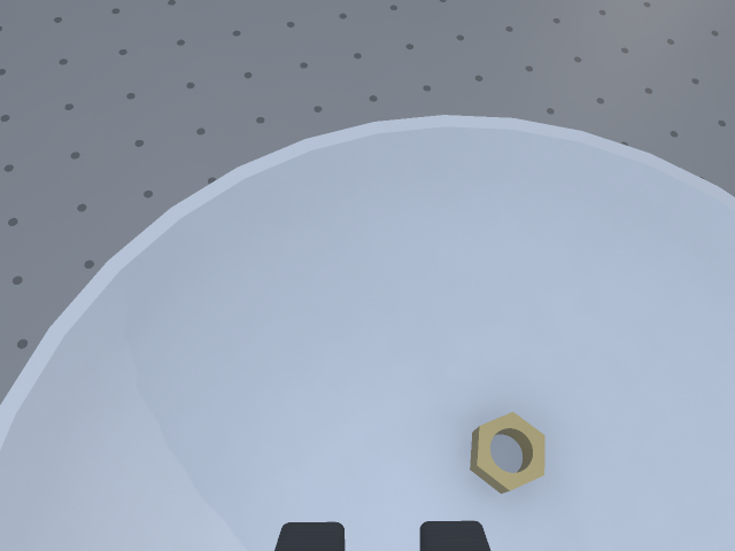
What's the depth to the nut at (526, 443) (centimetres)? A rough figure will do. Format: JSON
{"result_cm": 15}

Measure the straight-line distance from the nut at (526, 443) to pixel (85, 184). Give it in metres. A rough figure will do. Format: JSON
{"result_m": 0.14}

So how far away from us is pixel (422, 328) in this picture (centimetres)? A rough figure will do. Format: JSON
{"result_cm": 16}

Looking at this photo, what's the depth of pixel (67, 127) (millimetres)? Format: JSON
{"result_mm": 191}

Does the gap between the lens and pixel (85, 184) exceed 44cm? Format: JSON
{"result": false}

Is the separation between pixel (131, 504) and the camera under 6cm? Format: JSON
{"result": false}

